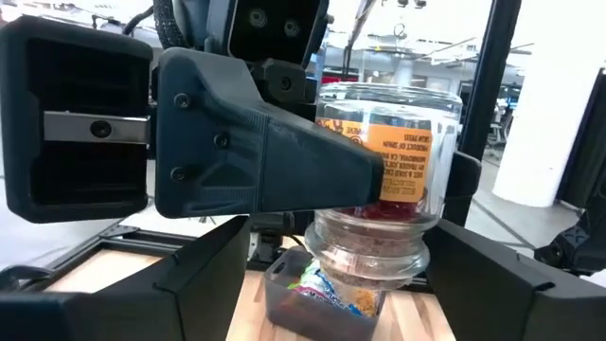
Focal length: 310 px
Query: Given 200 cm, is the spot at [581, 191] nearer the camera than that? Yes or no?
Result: no
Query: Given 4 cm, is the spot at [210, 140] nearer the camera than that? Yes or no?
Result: no
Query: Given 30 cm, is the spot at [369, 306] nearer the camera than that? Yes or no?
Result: no
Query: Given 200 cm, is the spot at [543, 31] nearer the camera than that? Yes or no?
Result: no
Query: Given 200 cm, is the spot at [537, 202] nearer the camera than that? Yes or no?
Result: no
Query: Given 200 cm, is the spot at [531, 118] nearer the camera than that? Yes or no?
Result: no
